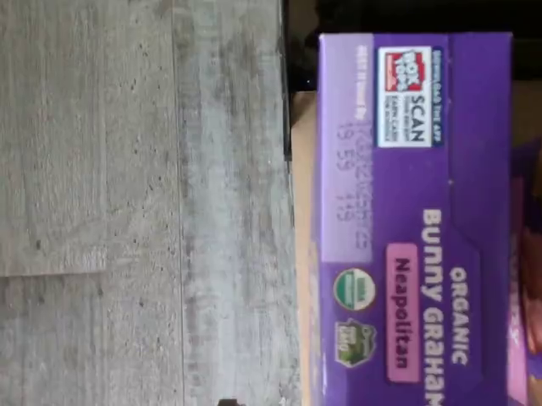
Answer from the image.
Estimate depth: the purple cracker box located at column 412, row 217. Roughly 12.1 centimetres from the viewpoint.
